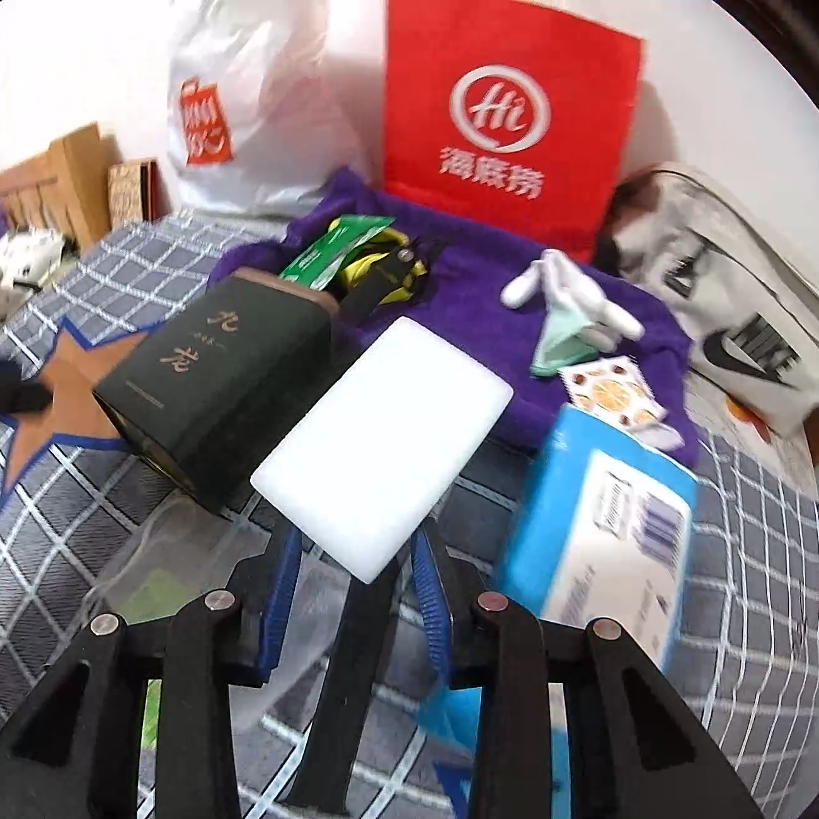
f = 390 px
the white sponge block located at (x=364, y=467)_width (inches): 2
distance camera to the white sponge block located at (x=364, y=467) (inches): 4
